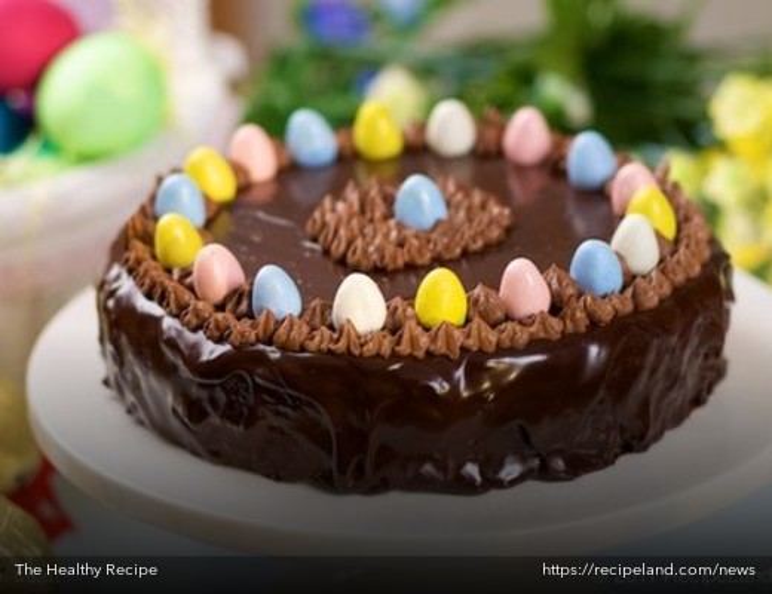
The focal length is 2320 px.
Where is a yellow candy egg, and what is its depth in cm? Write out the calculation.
Position in the image: (376, 132)
Edge pixels: (365, 101), (386, 158)
Apparent size = √((386 − 365)² + (158 − 101)²) = 61 px
Actual size ≈ 2.5 cm
Distance from the camera = focal length × actual size ÷ apparent size = 2320 × 2.5 ÷ 61 = 95.1 cm
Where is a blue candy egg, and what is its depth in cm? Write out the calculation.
Position in the image: (311, 138)
Edge pixels: (296, 110), (324, 165)
Apparent size = √((324 − 296)² + (165 − 110)²) = 62 px
Actual size ≈ 2.6 cm
Distance from the camera = focal length × actual size ÷ apparent size = 2320 × 2.6 ÷ 62 = 97.3 cm
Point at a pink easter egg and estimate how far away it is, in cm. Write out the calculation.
Position in the image: (523, 290)
Edge pixels: (515, 259), (530, 315)
Apparent size = √((530 − 515)² + (315 − 259)²) = 58 px
Actual size ≈ 2.0 cm
Distance from the camera = focal length × actual size ÷ apparent size = 2320 × 2.0 ÷ 58 = 80.0 cm
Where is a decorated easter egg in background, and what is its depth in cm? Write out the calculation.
Position in the image: (101, 97)
Edge pixels: (45, 134), (156, 60)
Apparent size = √((156 − 45)² + (134 − 60)²) = 133 px
Actual size ≈ 6.3 cm
Distance from the camera = focal length × actual size ÷ apparent size = 2320 × 6.3 ÷ 133 = 109.9 cm
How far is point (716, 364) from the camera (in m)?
0.863
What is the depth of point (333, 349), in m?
0.798
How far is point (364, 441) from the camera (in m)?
0.799
